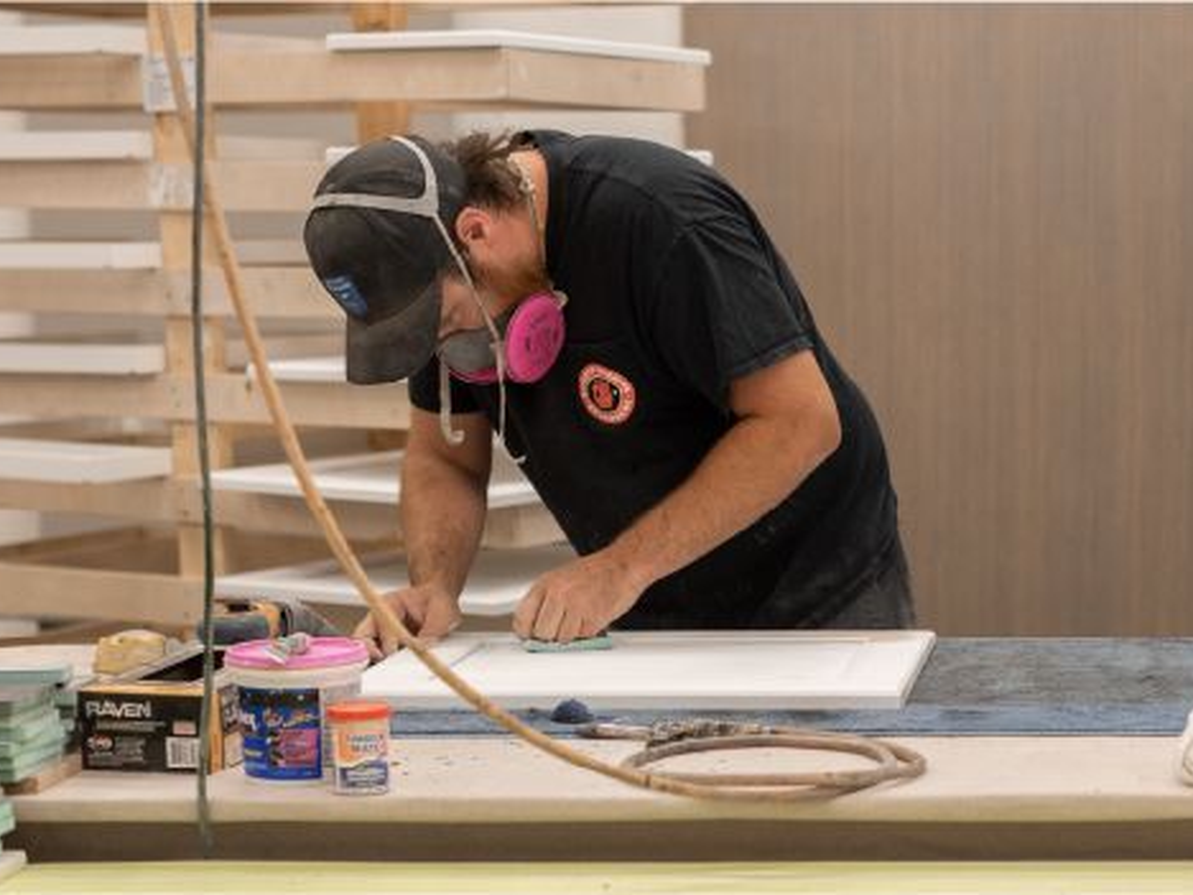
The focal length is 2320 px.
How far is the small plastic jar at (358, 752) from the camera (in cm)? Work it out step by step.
Edges: (358, 699), (358, 795)
Real size ≈ 8.4 cm
Apparent size = 795 - 699 = 96 px
Distance from the camera = focal length · real size / apparent size = 2320 · 8.4 / 96 = 203.0 cm
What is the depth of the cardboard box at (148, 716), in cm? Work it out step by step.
Edges: (75, 708), (236, 708)
Real size ≈ 14.7 cm
Apparent size = 236 - 75 = 161 px
Distance from the camera = focal length · real size / apparent size = 2320 · 14.7 / 161 = 211.8 cm
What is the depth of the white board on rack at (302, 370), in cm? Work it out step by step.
Edges: (267, 369), (344, 369)
Real size ≈ 13.7 cm
Apparent size = 344 - 267 = 77 px
Distance from the camera = focal length · real size / apparent size = 2320 · 13.7 / 77 = 412.8 cm
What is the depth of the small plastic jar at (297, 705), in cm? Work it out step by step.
Edges: (297, 634), (297, 782)
Real size ≈ 13.2 cm
Apparent size = 782 - 634 = 148 px
Distance from the camera = focal length · real size / apparent size = 2320 · 13.2 / 148 = 206.9 cm
